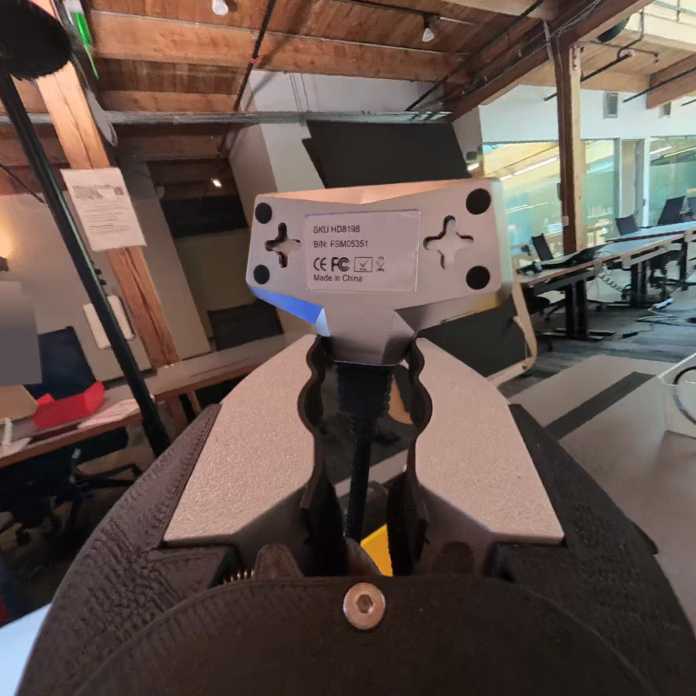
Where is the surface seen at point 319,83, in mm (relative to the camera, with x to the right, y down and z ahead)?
(-330, -3263, 4524)

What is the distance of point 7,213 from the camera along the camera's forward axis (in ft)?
16.807

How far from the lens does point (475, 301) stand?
0.111 metres

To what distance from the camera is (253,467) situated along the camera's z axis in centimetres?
7.5

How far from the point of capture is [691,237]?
11.594ft

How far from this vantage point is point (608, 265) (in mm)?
3000

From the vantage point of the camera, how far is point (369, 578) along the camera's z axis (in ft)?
0.166

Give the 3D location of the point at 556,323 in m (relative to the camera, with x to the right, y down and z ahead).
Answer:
(2.381, -0.268, 3.829)

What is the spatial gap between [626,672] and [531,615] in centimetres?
1.1

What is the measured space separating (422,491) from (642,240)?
4.652 meters

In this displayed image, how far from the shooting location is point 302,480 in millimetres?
71

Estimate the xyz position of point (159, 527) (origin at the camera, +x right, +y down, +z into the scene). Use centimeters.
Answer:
(-3.4, 3.3, 6.4)

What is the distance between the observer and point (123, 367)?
130.4 centimetres

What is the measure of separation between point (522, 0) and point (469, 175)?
4.515 m

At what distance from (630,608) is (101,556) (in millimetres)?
86

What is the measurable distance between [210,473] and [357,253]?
0.273 feet

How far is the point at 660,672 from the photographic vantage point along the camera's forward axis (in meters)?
0.041

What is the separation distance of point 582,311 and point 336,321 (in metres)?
3.864
